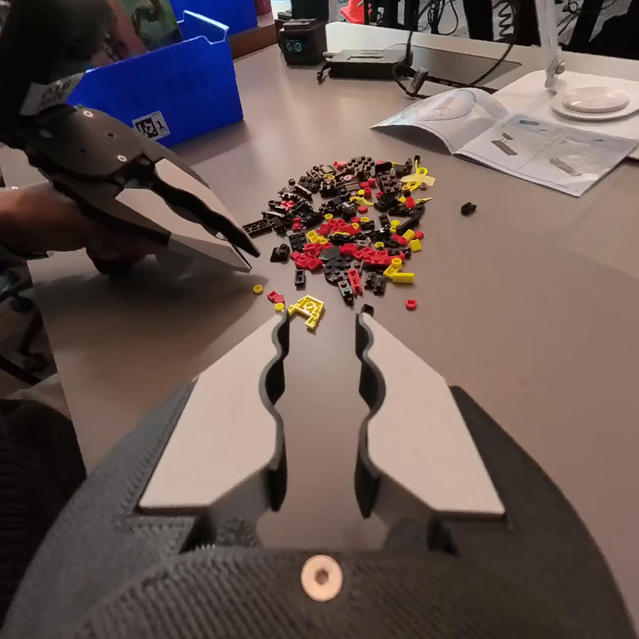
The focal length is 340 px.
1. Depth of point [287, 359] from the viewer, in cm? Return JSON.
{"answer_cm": 23.9}
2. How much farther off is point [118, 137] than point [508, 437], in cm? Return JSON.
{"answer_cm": 18.6}
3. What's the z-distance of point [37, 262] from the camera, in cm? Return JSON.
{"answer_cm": 37.2}
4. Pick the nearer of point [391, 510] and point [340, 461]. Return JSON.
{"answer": "point [391, 510]"}
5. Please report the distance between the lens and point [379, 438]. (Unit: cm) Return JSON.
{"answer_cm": 7.5}
